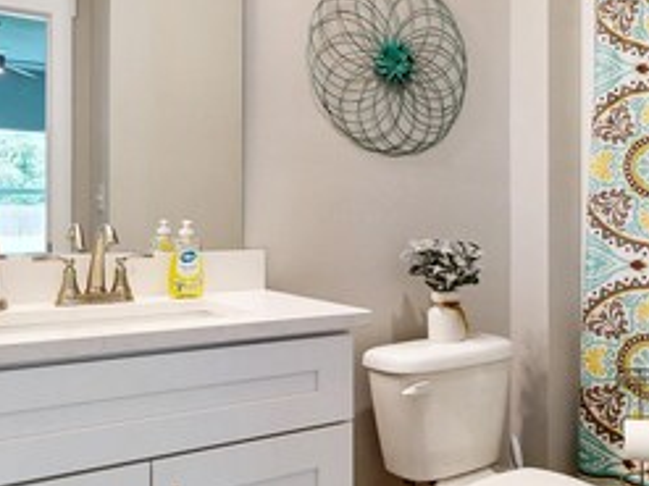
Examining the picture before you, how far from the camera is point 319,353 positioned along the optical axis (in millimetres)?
1343

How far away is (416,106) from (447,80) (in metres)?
0.15

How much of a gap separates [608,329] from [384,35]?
1.10 metres

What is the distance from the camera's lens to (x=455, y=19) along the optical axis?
82.6 inches

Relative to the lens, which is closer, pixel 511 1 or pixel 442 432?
pixel 442 432

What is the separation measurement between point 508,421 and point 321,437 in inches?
38.7

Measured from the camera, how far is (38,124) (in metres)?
1.48

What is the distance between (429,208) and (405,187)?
0.11 m

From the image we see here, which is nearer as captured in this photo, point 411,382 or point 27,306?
point 27,306

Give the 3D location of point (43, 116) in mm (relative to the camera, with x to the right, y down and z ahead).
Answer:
(-624, -281, 1482)

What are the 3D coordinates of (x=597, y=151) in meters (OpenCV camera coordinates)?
(0.84, -0.29, 2.11)

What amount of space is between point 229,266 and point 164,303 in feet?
0.72

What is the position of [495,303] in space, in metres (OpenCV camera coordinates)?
(0.54, 0.19, 2.19)

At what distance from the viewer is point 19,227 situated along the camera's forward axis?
146 cm

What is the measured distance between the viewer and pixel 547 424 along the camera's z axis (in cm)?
213

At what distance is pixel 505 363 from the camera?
6.13 ft

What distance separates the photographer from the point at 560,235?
2142 millimetres

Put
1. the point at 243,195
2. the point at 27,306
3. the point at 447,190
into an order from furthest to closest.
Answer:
1. the point at 447,190
2. the point at 243,195
3. the point at 27,306

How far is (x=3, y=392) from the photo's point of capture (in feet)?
3.35

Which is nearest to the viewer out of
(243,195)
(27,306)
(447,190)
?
(27,306)

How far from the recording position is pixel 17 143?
1.45 m

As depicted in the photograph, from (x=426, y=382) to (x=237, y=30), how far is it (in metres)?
1.01

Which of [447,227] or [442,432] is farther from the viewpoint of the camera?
[447,227]
